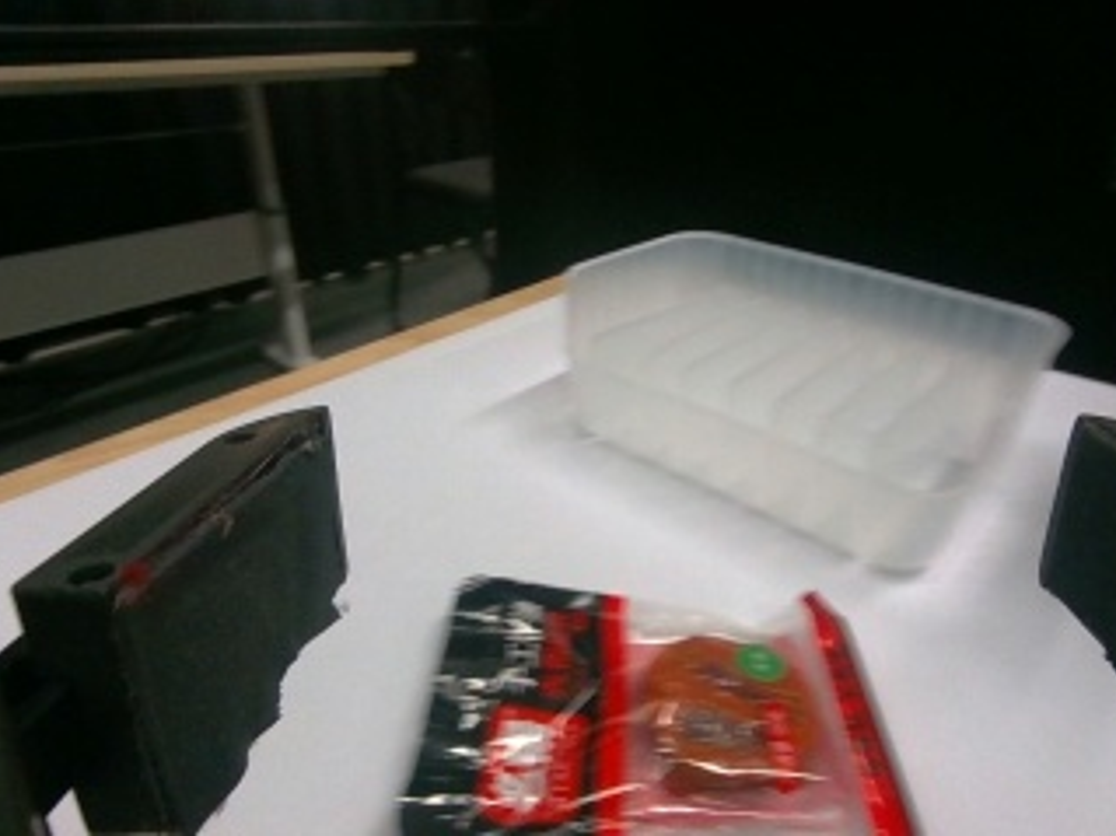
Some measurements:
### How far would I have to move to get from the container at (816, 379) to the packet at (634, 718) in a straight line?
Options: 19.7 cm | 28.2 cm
19.7 cm

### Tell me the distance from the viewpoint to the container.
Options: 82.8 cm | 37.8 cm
37.8 cm

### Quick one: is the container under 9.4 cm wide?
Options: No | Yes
No

